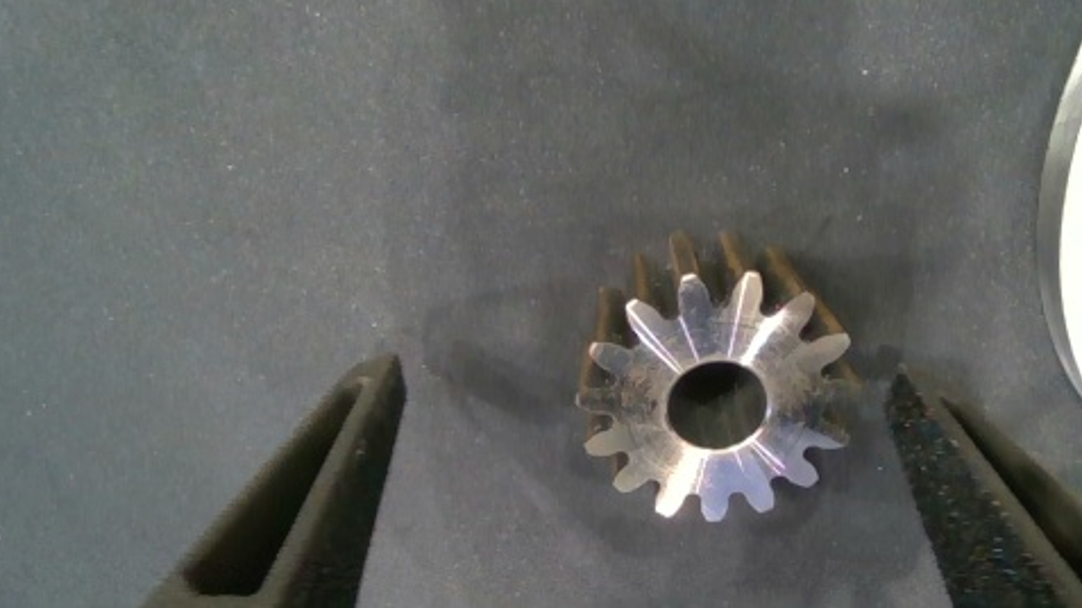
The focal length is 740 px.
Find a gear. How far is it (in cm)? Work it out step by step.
Position in the image: (724, 364)
Endpoints: (586, 389), (833, 400)
Apparent size = sqrt((833 - 586)^2 + (400 - 389)^2) = 247 px
Physical size ≈ 3.8 cm
Depth = focal length * physical size / apparent size = 740 * 3.8 / 247 = 11.4 cm
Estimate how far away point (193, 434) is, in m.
0.15
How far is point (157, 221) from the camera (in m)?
0.13
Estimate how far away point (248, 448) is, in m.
0.15
